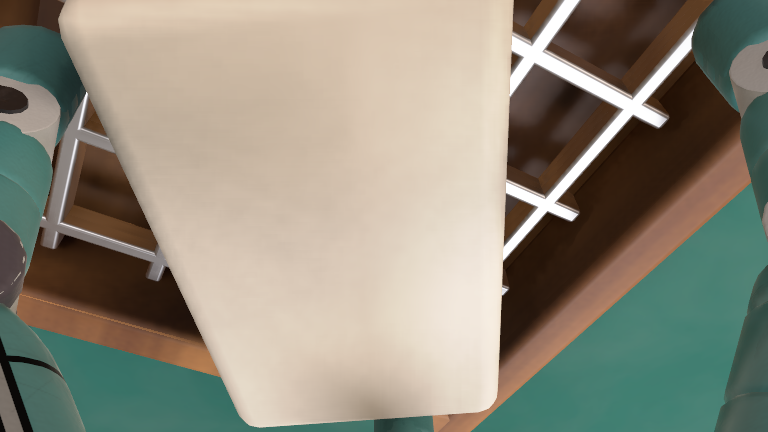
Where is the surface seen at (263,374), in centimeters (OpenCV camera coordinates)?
(-2.5, 3.2, 11.9)

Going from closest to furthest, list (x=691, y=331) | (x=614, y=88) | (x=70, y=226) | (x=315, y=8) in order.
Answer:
(x=315, y=8), (x=614, y=88), (x=70, y=226), (x=691, y=331)

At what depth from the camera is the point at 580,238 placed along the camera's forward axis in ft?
0.480

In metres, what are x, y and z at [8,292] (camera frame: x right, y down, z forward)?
(-0.039, 0.008, 0.060)

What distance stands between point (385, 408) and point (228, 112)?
3.03 inches

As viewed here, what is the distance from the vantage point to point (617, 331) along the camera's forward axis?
0.208 meters

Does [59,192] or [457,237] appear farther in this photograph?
[59,192]

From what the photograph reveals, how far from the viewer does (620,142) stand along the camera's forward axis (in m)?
0.148

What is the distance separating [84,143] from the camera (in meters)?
0.132

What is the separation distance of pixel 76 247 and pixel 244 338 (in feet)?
0.234

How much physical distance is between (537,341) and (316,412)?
6.2cm

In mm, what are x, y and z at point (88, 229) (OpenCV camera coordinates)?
(-73, 3, 144)

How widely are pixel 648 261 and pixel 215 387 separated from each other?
0.542 ft

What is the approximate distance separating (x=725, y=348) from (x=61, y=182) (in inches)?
8.79

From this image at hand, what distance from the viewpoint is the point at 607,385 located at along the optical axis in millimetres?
229

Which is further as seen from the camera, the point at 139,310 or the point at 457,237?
the point at 139,310

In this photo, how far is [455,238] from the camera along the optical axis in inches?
3.80

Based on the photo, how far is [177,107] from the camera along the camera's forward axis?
80mm

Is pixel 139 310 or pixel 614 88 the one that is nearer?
pixel 614 88

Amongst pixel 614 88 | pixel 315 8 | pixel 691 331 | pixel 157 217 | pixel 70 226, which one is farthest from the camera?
pixel 691 331

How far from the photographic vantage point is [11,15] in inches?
4.30

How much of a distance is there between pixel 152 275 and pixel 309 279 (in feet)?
0.229

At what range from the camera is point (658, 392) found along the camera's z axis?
0.233m
